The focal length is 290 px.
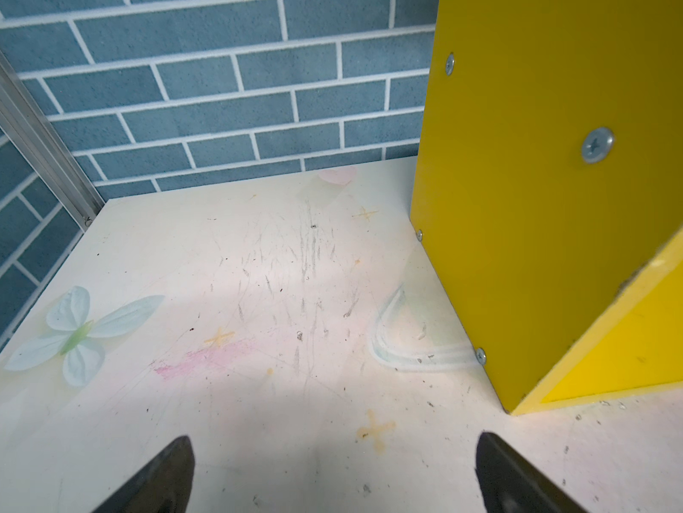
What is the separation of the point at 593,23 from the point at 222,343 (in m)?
0.257

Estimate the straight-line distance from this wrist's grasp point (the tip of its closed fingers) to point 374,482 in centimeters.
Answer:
8.9

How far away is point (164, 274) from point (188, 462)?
0.247m

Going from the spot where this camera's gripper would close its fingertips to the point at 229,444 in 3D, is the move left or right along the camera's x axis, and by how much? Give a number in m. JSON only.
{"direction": "left", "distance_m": 0.066}

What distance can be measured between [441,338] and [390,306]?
46 mm

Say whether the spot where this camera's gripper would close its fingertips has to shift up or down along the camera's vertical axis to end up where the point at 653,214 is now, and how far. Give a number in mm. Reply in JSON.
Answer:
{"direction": "up", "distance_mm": 70}

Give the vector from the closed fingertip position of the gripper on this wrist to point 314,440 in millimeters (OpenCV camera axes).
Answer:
(-13, 48, 80)

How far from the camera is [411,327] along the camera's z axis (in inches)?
8.77

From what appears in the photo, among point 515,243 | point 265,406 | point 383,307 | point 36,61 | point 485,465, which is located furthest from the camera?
point 36,61

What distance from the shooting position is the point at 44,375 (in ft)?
0.696

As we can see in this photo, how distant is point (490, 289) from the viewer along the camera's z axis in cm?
17.9

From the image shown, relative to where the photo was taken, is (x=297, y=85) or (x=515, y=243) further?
(x=297, y=85)

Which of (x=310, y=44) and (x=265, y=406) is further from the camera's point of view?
(x=310, y=44)

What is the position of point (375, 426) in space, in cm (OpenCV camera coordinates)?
(2.1, 10.0, 17.3)

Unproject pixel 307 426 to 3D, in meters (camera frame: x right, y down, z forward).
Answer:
(-0.022, 0.101, 0.175)

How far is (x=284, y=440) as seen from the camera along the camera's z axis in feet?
0.557

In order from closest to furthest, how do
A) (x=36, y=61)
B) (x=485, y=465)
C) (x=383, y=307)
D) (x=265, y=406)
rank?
(x=485, y=465) < (x=265, y=406) < (x=383, y=307) < (x=36, y=61)

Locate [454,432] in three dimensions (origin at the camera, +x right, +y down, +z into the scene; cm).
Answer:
(6.8, 10.0, 16.8)

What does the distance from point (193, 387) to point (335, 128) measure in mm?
350

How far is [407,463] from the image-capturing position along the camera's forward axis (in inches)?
6.22

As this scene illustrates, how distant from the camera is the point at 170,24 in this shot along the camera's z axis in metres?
0.325

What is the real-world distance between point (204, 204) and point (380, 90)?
0.270 meters

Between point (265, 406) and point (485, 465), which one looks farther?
point (265, 406)

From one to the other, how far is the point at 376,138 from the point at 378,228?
0.588 ft

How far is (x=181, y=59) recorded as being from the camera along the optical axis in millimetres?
345

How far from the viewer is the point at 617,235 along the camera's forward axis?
0.103m

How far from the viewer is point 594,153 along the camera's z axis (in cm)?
10.9
